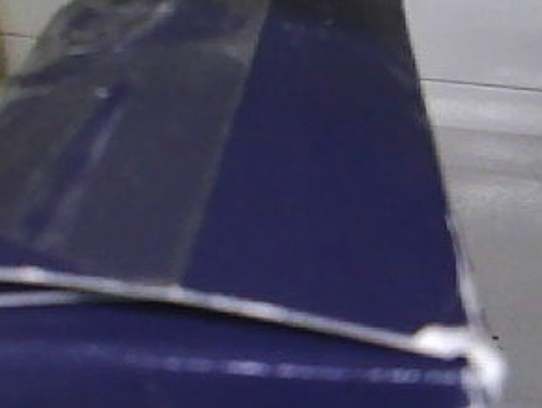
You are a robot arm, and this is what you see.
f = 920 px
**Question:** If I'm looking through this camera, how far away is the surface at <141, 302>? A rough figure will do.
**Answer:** 60 millimeters

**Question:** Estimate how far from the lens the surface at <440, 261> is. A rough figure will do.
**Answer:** 66 millimeters

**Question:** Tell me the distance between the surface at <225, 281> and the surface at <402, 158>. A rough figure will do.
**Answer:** 25 millimeters

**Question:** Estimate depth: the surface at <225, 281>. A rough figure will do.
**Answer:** 60 millimeters

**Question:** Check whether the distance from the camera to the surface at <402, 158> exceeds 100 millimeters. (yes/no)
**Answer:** no

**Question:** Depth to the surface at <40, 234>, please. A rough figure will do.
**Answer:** 63 millimeters

